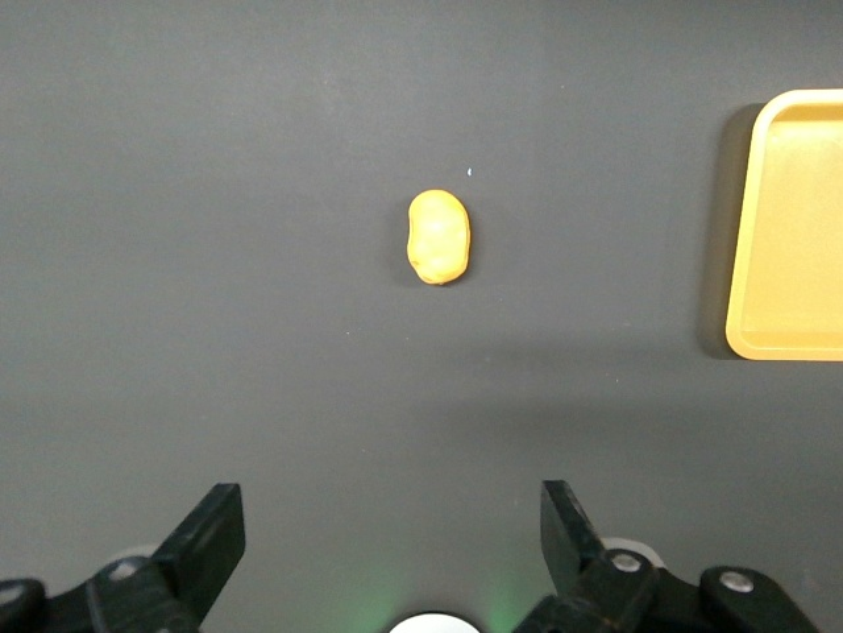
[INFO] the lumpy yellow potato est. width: 6.0 centimetres
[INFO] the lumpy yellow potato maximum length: 9.2 centimetres
